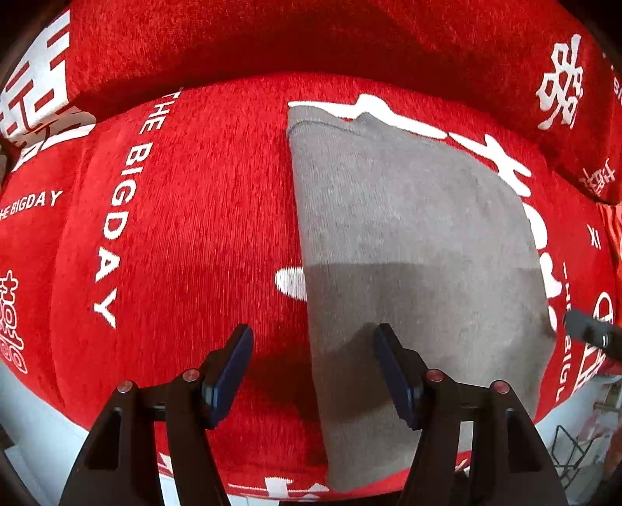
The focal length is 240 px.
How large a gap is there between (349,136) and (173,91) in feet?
0.843

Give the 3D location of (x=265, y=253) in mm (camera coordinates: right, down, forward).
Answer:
(-35, -9, 175)

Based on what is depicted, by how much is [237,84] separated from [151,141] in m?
0.123

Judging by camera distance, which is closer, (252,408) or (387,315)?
(387,315)

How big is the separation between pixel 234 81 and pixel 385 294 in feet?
0.976

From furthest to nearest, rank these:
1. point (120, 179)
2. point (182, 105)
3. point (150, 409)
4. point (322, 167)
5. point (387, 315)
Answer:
point (182, 105) > point (120, 179) > point (322, 167) > point (387, 315) > point (150, 409)

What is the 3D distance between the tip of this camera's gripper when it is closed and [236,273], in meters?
0.074

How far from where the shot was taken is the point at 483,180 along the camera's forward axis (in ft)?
0.553

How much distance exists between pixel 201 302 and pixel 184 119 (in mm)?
204

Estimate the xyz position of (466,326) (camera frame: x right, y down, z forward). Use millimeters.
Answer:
(98, 39, 128)

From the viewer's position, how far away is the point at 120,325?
15.2cm

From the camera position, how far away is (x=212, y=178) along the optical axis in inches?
7.37

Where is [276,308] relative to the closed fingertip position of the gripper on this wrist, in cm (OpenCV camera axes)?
(-2.5, -0.4, 3.7)

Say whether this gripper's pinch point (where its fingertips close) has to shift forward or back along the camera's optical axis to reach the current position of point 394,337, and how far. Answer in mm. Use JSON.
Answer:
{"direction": "back", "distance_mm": 28}

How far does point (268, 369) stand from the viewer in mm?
159

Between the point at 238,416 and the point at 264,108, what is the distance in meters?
0.287

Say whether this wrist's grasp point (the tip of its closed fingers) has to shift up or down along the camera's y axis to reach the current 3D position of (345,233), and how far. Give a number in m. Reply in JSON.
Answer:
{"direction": "up", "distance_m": 0.052}

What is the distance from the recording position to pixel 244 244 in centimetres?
17.5

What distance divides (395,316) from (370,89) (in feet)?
0.884

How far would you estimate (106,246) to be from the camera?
0.164 meters

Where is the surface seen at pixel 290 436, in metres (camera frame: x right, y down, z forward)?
(-0.017, 0.133, 0.153)

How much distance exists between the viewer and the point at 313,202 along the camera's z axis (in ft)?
0.466

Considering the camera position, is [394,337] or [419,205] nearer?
[394,337]

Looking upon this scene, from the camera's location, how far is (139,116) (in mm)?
209

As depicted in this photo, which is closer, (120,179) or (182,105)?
(120,179)

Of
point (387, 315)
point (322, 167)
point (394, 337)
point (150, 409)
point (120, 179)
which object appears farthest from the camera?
point (120, 179)

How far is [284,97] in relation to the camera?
0.220m
